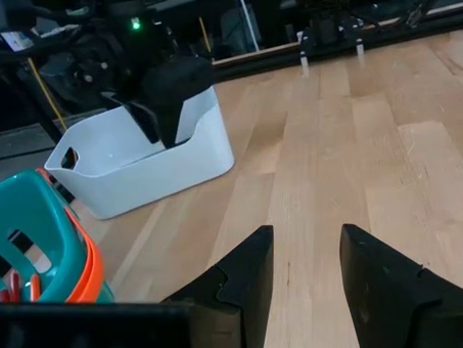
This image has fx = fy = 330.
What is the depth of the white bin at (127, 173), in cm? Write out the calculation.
Real size ≈ 18.3 cm
Edges: (60, 182), (222, 120)
Apparent size = √((222 − 60)² + (182 − 120)²) = 173 px
Distance from the camera = focal length × real size / apparent size = 330 × 18.3 / 173 = 34.9 cm
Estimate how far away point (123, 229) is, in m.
0.361
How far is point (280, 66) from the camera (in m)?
0.674
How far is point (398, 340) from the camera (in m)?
0.066
